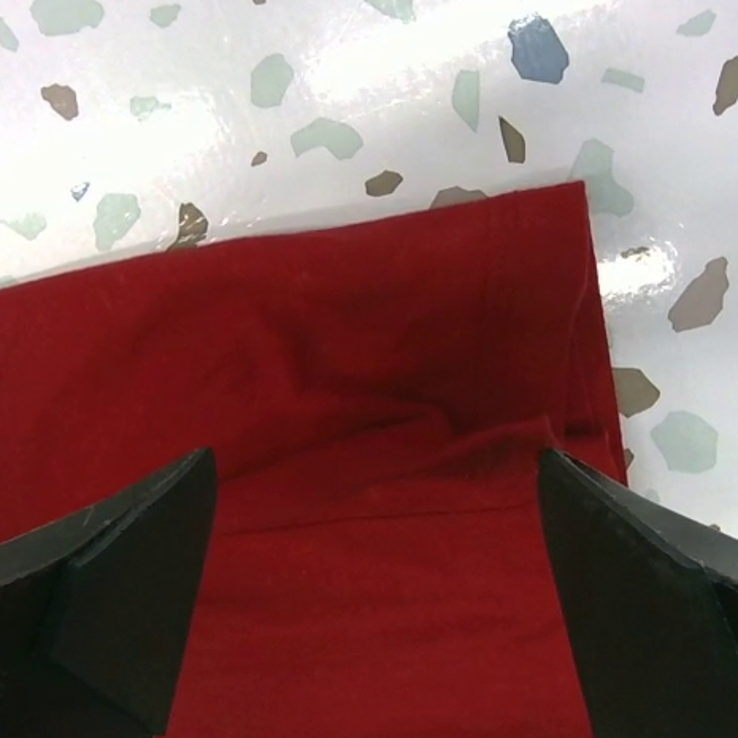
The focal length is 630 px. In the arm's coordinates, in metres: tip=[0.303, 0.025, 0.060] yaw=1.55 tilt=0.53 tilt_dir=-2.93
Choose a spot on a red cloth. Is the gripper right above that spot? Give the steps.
Red cloth: at (380, 373)
Going straight down, the gripper lands at: (395, 398)
Offset right in the image ≈ -0.004 m
Offset up in the image ≈ 0.008 m
Image right, in the arm's axes = (cos(yaw), sin(yaw)) = (cos(1.55), sin(1.55)) = (0.021, 1.000)
Image up, in the arm's axes = (-sin(yaw), cos(yaw)) = (-1.000, 0.021)
Move = offset right * image right + offset up * image up = -0.004 * (0.021, 1.000) + 0.008 * (-1.000, 0.021) = (-0.008, -0.004) m
New position = tip + move = (0.303, 0.025) + (-0.008, -0.004) = (0.295, 0.021) m
Distance to move = sqrt((-0.008)^2 + (-0.004)^2) = 0.009 m
Lined up (within 0.02 m)? 0.009 < 0.02, so yes
